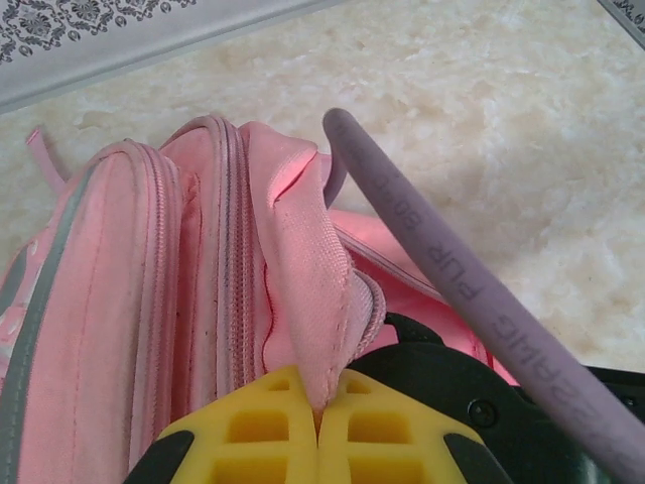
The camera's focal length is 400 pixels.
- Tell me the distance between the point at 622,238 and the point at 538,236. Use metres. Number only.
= 0.100
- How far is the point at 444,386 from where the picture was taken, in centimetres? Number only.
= 9.8
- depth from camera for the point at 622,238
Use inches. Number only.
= 18.1
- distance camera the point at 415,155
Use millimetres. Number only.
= 492
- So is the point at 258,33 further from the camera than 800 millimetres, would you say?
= no
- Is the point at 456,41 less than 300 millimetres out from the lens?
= no
